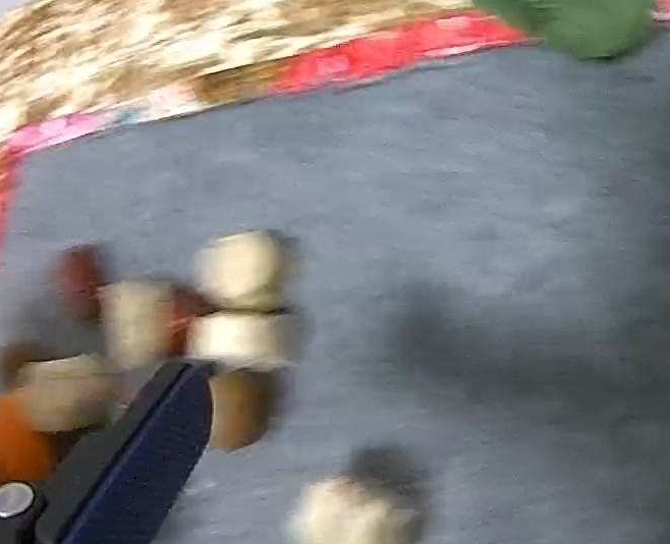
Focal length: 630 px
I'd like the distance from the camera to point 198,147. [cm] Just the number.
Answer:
27.4
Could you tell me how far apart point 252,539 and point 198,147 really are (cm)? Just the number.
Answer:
16.5
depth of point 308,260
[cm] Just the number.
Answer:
22.8
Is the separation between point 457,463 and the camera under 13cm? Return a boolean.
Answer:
false
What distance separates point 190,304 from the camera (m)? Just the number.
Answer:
0.233
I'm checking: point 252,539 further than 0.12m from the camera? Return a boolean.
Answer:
true
